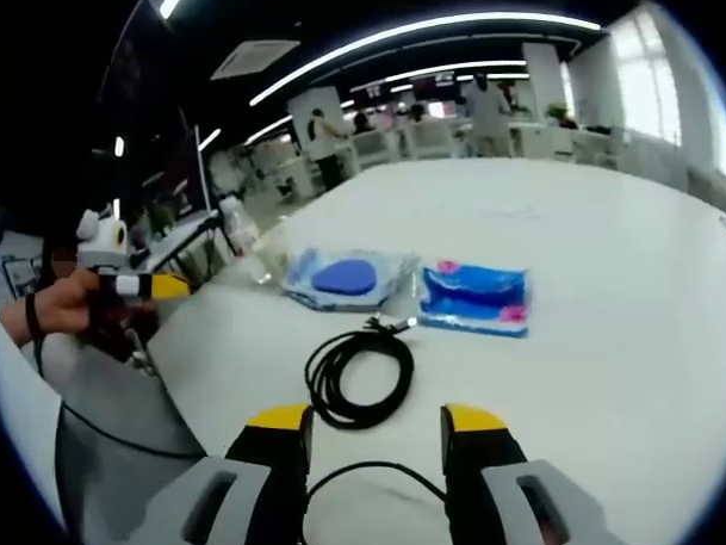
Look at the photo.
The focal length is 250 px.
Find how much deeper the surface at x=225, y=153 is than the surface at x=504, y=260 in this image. 371.8 cm
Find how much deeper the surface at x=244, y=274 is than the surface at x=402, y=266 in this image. 17.9 cm
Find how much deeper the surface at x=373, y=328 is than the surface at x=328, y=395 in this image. 5.9 cm
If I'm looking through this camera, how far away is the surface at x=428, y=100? 254.2 cm
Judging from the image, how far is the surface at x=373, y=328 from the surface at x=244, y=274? 38.6 cm
